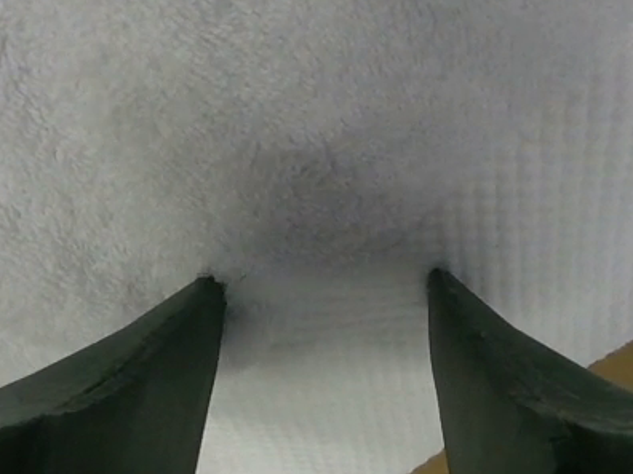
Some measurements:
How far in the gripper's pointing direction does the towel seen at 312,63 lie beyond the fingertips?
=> 0.012 meters
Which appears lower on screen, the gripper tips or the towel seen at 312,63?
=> the gripper tips
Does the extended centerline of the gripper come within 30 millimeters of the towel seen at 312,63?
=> no
